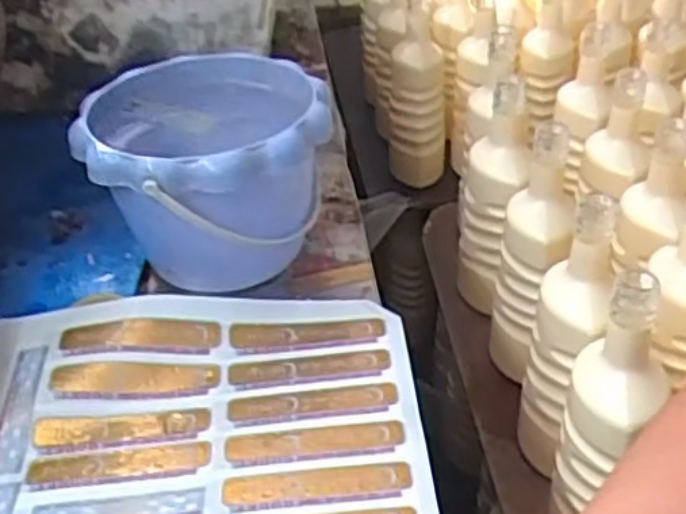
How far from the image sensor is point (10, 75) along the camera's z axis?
0.726 meters

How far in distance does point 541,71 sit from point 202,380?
782 mm

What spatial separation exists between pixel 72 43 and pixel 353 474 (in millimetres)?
442

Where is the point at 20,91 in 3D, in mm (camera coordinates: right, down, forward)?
(-265, -136, 738)

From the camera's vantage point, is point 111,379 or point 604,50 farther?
point 604,50

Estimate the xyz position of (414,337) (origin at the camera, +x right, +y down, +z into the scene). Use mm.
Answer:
(109, 122, 1339)

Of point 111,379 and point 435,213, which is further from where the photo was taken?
point 435,213

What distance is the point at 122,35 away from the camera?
0.703 metres

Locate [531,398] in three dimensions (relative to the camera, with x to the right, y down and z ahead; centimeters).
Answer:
(16.2, 12.2, 75.5)

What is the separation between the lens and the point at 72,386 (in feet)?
1.618

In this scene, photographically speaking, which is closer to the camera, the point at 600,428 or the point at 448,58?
the point at 600,428

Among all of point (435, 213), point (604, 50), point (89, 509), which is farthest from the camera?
point (435, 213)

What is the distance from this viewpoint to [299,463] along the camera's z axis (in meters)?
0.450

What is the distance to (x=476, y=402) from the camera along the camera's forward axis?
84.2cm

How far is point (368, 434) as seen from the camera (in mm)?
462

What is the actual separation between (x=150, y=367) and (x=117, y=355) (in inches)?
0.80

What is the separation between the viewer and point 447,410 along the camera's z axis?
3.554ft

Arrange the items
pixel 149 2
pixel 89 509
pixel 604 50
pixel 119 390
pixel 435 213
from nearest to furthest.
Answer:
pixel 89 509 → pixel 119 390 → pixel 149 2 → pixel 604 50 → pixel 435 213

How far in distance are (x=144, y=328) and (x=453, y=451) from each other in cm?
64.2

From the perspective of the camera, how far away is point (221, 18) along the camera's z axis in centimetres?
70.0

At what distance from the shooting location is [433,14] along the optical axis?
1.222m

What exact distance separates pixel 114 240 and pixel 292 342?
0.161m

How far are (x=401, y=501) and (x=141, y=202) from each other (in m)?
0.215
